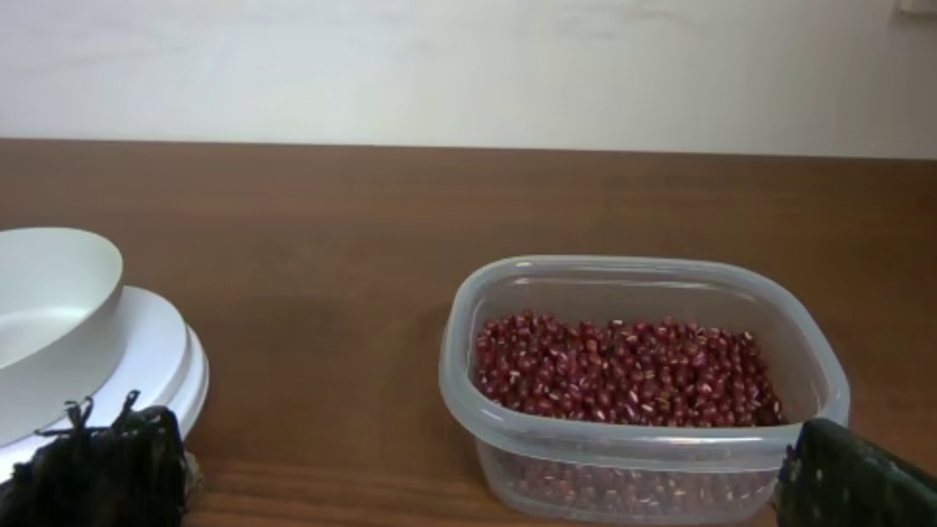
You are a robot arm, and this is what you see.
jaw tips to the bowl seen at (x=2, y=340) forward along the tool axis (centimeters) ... 18
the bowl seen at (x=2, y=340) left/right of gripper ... left
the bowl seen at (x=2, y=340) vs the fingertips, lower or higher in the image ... higher
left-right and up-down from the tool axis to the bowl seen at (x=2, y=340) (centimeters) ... 25 left, 11 down
